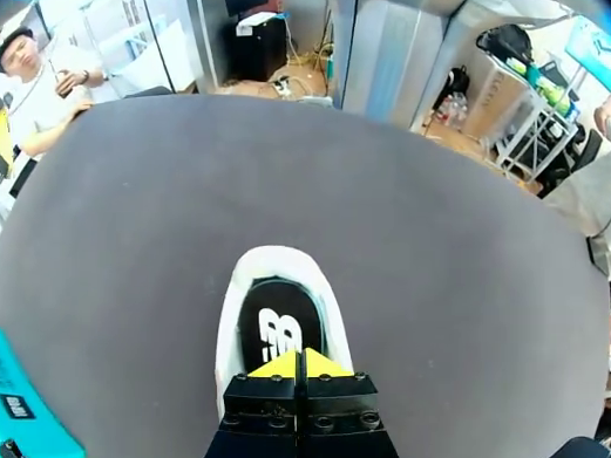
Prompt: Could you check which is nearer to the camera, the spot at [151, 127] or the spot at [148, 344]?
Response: The spot at [148, 344].

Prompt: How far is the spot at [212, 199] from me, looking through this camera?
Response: 30.1 centimeters.

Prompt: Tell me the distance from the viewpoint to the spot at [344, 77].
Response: 66.5 centimeters.

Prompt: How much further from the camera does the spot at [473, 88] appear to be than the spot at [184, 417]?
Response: 120.0 centimeters.

